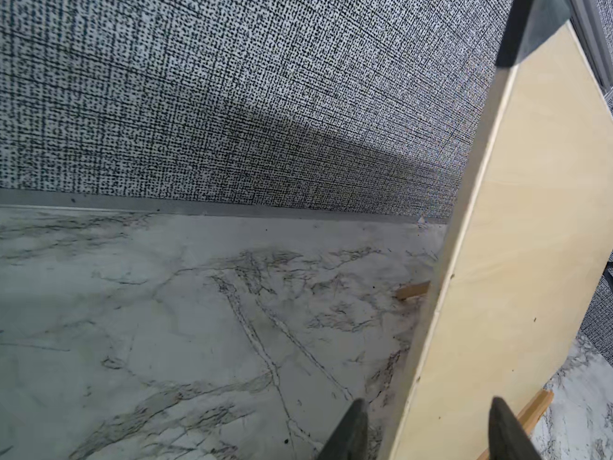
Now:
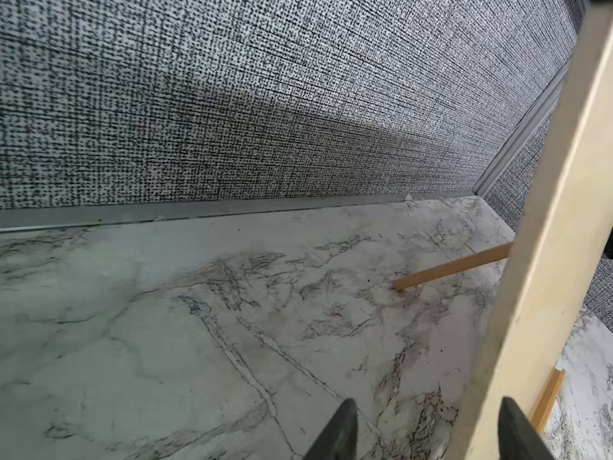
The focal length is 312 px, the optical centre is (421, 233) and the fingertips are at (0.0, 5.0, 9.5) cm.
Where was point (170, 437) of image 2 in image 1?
[191, 385]
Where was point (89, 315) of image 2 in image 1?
[143, 280]
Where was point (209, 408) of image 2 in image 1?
[224, 368]
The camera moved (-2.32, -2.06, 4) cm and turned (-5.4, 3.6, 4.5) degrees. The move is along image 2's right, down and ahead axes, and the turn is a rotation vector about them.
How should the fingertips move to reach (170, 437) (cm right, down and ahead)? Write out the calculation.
In image 1: (191, 385)
Lens distortion: small
Without the rotation = (191, 385) rotated by (5.4, -3.6, -4.5) degrees = (182, 374)
Disparity in y = 374 − 437 = -63 px
Pixels from centre = 374 − 233 = 141 px
Depth = (focal length × move down − pixels from centre × move ahead) / disparity = (312 × (-2.06) − 141 × 4) / (-63) = (-642.72 − 564) / (-63) = -1206.72 / (-63) = 19.2 cm
Right of the camera ≈ -15.5 cm
Down from the camera ≈ 11.8 cm
Offset = (right, down, depth) − fingertips = (-15.5, 11.8, 19.2) − (0.0, 5.0, 9.5) = (-15.5, 6.8, 9.7) cm
Between the fingers? no
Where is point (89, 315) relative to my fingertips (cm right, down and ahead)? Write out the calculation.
In image 1: (143, 280)
Lens distortion: small
Without the rotation = (143, 280) rotated by (5.4, -3.6, -4.5) degrees = (114, 276)
Disparity in y = 276 − 315 = -39 px
Pixels from centre = 276 − 233 = 43 px
Depth = (focal length × move down − pixels from centre × move ahead) / disparity = (312 × (-2.06) − 43 × 4) / (-39) = (-642.72 − 172) / (-39) = -814.72 / (-39) = 20.9 cm
Right of the camera ≈ -22.3 cm
Down from the camera ≈ 5.1 cm
Offset = (right, down, depth) − fingertips = (-22.3, 5.1, 20.9) − (0.0, 5.0, 9.5) = (-22.3, 0.1, 11.4) cm
Between the fingers? no
